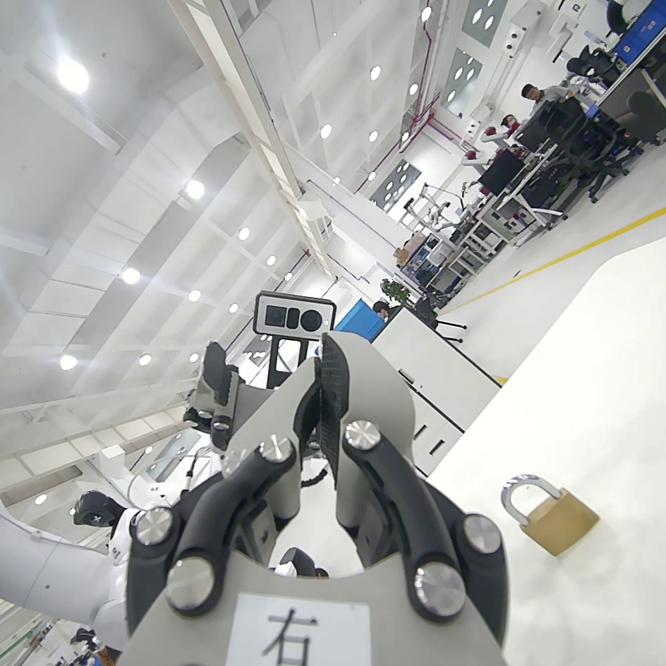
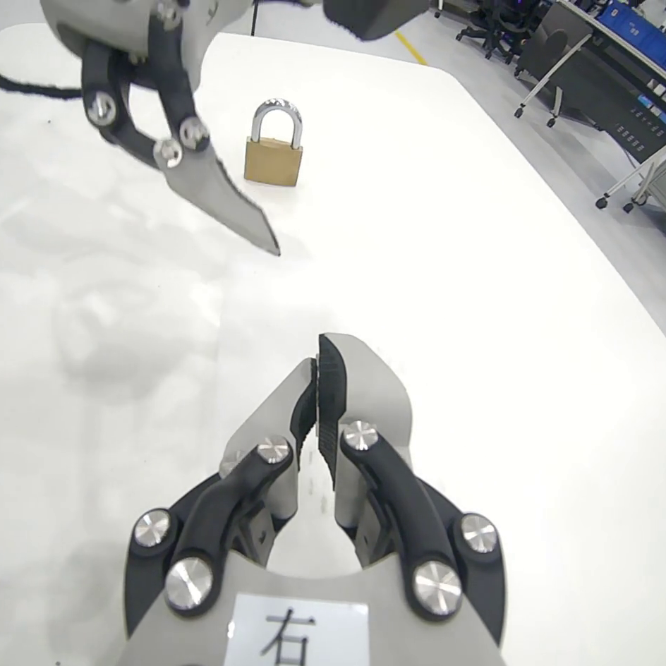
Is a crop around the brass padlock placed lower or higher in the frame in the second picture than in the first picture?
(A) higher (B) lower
A
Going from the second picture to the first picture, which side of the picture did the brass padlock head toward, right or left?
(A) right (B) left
A
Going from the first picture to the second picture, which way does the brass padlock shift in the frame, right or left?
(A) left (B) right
A
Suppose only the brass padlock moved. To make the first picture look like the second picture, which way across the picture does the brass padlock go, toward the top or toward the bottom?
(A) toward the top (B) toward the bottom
A
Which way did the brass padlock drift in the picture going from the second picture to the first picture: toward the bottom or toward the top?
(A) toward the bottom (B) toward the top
A
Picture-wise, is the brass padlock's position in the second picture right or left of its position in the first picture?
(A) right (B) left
B
